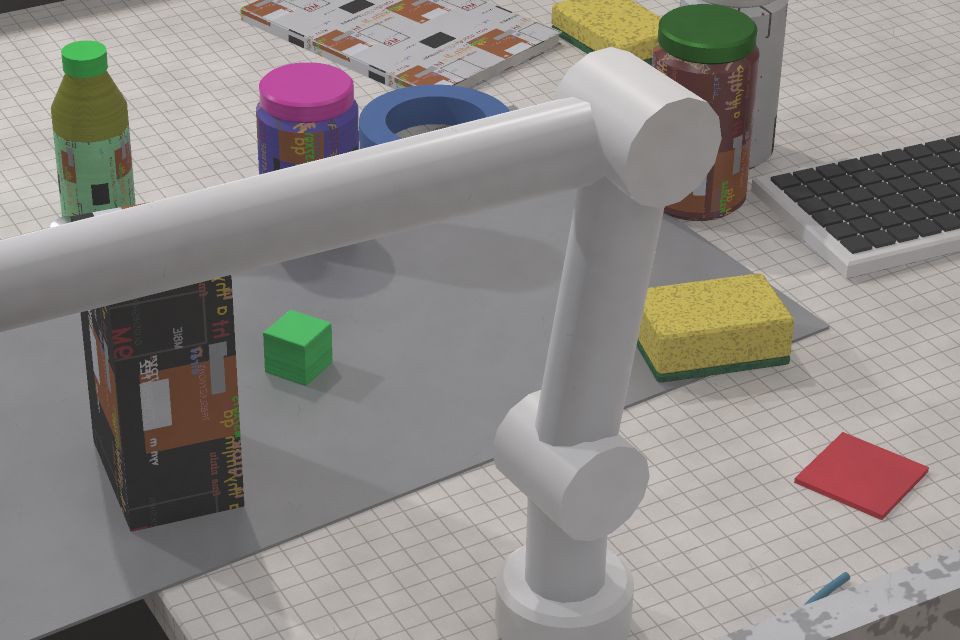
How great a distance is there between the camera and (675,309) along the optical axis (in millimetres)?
1410

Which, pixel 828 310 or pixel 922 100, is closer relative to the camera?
pixel 828 310

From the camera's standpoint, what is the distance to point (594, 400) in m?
1.11

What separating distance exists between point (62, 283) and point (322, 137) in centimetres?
44.4

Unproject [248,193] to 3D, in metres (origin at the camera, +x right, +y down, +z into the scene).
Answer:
(-0.111, -0.060, 1.053)

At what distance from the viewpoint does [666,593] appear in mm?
1235

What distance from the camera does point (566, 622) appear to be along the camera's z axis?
1.16 m

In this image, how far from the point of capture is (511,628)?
1.18 metres

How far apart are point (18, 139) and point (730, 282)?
571 millimetres

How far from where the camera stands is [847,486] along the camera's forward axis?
1314 millimetres

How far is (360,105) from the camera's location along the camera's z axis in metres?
1.72

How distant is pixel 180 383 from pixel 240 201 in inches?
8.10

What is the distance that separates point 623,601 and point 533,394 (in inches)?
4.90

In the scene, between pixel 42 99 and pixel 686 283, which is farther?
pixel 42 99

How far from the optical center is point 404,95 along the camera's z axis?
1677 mm

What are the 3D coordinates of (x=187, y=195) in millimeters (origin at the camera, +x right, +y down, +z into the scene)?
(-141, -60, 1063)

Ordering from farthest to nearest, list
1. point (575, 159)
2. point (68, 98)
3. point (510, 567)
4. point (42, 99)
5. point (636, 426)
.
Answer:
1. point (42, 99)
2. point (68, 98)
3. point (636, 426)
4. point (510, 567)
5. point (575, 159)

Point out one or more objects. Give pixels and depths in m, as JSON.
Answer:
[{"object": "sponge", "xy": [714, 328], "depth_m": 1.392}]
